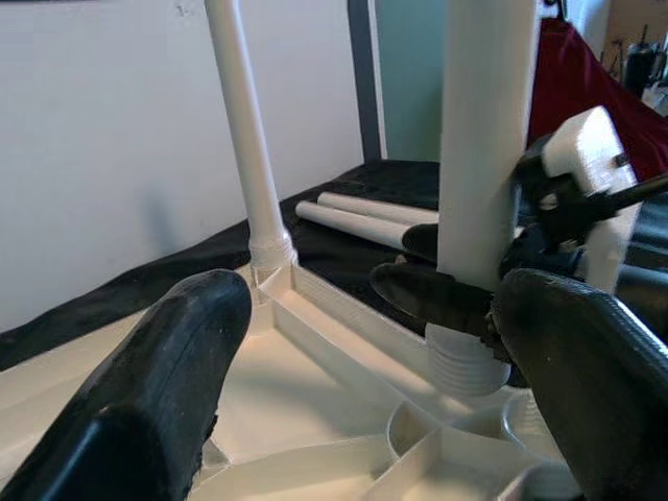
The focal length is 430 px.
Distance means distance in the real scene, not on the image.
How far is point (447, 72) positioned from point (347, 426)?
212mm

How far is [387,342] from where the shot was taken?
328mm

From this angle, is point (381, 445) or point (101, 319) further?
point (101, 319)

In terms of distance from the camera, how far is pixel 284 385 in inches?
12.16

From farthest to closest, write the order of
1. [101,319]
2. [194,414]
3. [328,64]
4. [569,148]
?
[328,64] → [101,319] → [569,148] → [194,414]

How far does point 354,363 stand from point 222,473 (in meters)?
0.106

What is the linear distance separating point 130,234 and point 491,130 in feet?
1.891

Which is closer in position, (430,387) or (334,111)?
(430,387)

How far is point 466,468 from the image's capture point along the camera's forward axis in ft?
0.783

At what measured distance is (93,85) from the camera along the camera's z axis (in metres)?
0.546

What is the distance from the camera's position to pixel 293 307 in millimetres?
392

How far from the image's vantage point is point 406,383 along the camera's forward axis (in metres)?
0.301

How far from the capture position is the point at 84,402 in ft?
0.187

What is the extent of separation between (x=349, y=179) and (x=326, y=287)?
43.0 cm

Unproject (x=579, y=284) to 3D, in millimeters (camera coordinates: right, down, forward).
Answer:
(45, 6, 79)

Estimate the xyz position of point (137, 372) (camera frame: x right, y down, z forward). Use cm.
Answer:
(-2.9, 1.7, 6.1)

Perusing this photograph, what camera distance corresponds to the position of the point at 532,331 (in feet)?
0.288

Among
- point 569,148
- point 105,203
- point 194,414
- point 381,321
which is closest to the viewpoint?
point 194,414

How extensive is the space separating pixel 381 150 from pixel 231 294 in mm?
881

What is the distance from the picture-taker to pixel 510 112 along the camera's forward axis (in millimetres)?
186

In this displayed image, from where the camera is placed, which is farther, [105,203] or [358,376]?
[105,203]

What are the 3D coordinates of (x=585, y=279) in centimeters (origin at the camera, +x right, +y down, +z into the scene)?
(10.6, 1.1, 18.2)

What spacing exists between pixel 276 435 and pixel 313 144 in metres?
0.674
